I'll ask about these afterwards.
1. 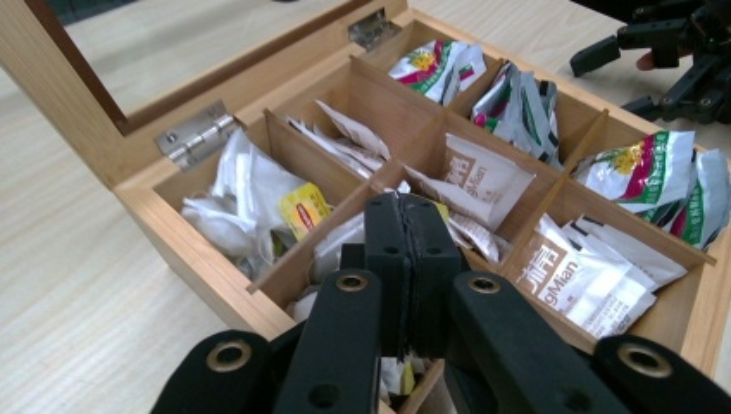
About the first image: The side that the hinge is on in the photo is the left.
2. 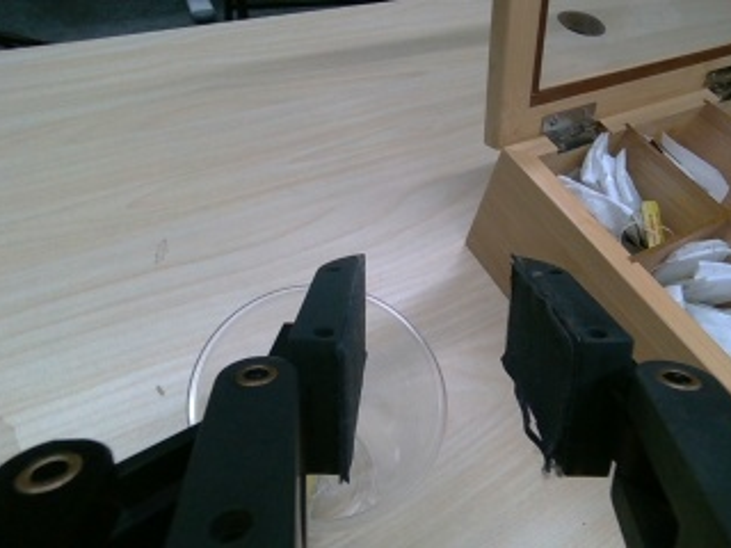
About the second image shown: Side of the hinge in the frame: right.
